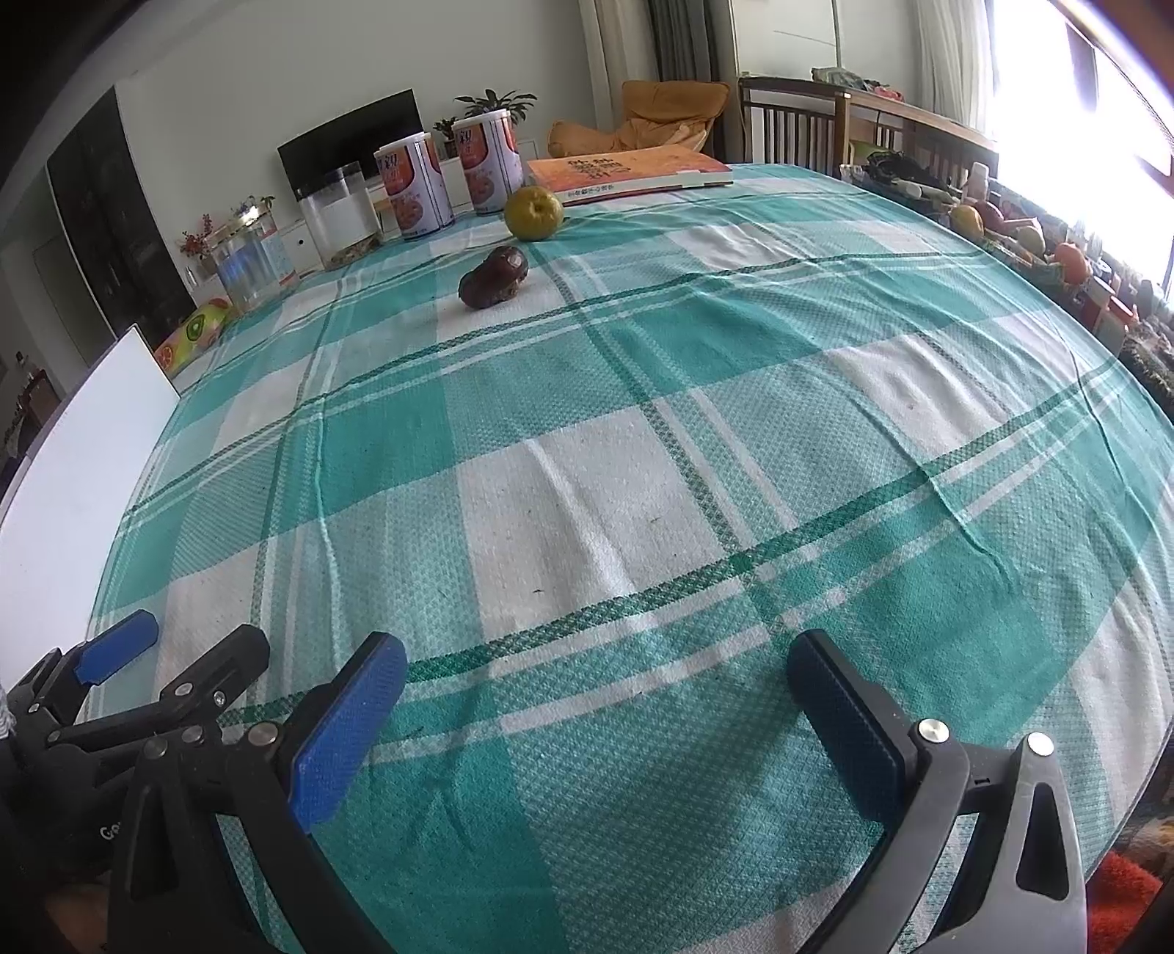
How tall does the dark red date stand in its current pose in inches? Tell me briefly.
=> It's 1.2 inches tall.
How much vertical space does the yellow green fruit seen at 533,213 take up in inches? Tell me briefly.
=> Its top is 1.6 inches up.
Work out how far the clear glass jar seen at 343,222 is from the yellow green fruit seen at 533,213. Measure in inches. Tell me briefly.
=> Best guess: 10.0 inches.
